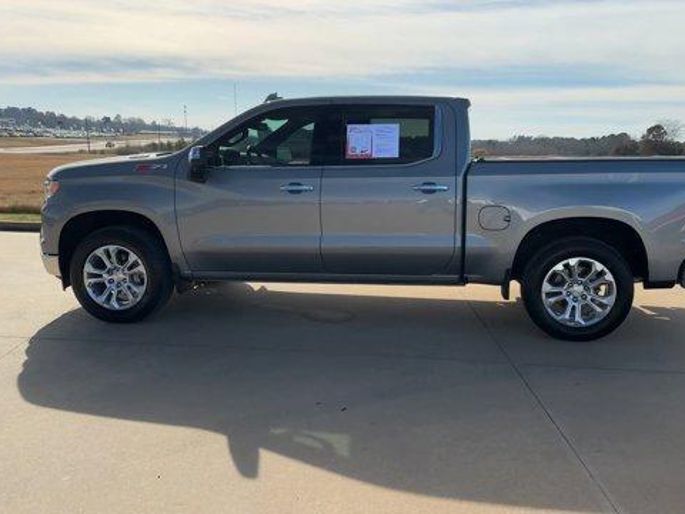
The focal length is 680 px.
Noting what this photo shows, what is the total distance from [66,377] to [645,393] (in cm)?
379

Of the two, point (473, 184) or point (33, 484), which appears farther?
point (473, 184)

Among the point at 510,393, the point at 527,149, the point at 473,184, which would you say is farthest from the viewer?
the point at 527,149

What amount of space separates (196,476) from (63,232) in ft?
10.9

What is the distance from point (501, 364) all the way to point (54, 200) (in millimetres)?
3879

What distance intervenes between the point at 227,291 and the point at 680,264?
4273 mm

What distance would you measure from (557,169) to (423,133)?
1085 mm

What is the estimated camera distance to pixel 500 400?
419cm

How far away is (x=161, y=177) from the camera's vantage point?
18.7ft

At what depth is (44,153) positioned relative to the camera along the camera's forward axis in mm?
69913

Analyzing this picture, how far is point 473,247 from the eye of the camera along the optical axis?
537 centimetres

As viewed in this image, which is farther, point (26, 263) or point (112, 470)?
point (26, 263)

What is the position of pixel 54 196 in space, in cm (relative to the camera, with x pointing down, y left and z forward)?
(-51, 240, 587)

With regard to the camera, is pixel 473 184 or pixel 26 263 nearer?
pixel 473 184

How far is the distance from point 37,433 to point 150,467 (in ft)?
2.64

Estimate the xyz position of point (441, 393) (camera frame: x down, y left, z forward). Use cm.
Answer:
(86, -63, 431)

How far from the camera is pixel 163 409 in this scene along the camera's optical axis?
4.13 meters

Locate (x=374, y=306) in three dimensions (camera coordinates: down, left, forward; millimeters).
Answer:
(469, -308, 6521)

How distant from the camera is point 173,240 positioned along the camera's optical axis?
576 centimetres

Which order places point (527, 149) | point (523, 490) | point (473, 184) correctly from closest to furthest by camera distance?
point (523, 490) < point (473, 184) < point (527, 149)

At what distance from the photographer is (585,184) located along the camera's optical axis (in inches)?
203

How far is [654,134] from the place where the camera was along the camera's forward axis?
10.2 metres

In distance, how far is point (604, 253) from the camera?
17.0ft
